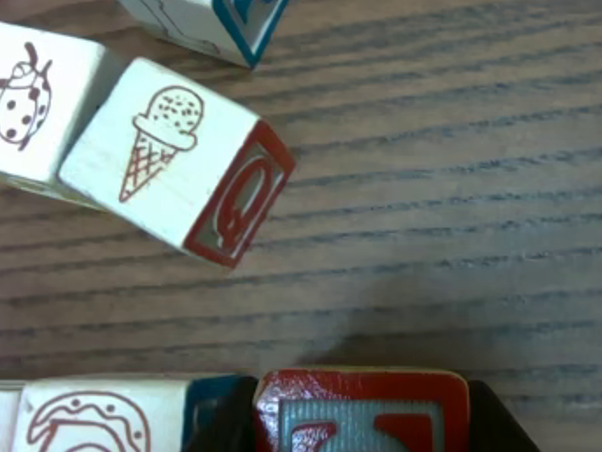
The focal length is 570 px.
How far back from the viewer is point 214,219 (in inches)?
4.46

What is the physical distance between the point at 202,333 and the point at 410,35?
3.42 inches

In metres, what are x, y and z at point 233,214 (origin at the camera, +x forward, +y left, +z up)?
(0.120, 0.013, 0.002)

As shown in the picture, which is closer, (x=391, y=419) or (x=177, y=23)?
(x=391, y=419)

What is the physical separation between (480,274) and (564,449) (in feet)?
0.129

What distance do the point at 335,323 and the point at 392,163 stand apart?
0.128 ft

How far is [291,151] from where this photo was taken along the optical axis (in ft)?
0.453

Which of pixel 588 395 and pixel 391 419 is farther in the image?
pixel 588 395

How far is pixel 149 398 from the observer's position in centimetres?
10.1

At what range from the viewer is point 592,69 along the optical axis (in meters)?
0.126

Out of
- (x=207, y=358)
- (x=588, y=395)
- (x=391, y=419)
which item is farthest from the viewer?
(x=207, y=358)

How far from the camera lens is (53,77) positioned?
0.120m

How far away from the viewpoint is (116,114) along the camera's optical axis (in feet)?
0.379

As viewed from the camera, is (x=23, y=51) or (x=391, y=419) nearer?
(x=391, y=419)

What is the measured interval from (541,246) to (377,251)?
37mm

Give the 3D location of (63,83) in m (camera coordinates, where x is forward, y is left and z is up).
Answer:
(0.119, 0.047, 0.029)

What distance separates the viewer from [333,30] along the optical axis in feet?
0.469

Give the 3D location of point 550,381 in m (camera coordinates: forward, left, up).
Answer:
(0.114, -0.052, -0.033)

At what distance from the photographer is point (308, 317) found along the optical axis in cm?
12.9

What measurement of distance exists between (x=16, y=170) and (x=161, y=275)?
38 millimetres

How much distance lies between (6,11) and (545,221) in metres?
0.154

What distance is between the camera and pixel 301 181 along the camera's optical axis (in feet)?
0.446

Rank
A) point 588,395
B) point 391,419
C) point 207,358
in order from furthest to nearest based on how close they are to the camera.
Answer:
point 207,358, point 588,395, point 391,419
